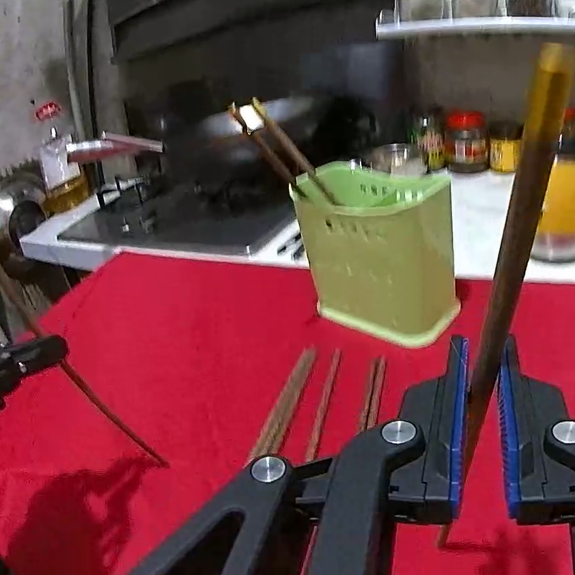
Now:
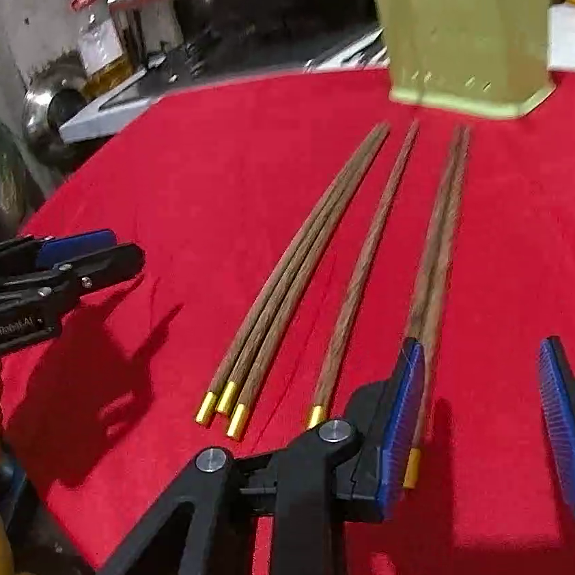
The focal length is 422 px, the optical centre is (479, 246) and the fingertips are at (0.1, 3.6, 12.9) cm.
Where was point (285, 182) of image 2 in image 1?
[233, 383]
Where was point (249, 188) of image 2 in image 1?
[201, 379]
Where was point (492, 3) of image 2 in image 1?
[397, 249]
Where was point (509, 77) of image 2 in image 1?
[416, 313]
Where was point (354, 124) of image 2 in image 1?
[288, 334]
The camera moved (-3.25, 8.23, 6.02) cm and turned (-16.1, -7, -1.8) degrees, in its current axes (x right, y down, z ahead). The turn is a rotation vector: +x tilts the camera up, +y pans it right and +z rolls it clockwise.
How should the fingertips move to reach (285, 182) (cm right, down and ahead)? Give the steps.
Match in image 1: (233, 383)
Lens distortion: too large to triangulate
Depth: about 27.7 cm
Right of the camera: about -13.9 cm
Down from the camera: about -4.6 cm
Offset = (right, down, depth) - fingertips = (-13.9, -4.6, 27.7) - (0.1, 3.6, 12.9) = (-14.0, -8.2, 14.8) cm
Between the fingers? no
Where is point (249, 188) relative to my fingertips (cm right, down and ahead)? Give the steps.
Match in image 1: (201, 379)
Lens distortion: too large to triangulate
Depth: about 27.8 cm
Right of the camera: about -17.1 cm
Down from the camera: about -4.3 cm
Offset = (right, down, depth) - fingertips = (-17.1, -4.3, 27.8) - (0.1, 3.6, 12.9) = (-17.2, -7.9, 14.9) cm
Between the fingers? no
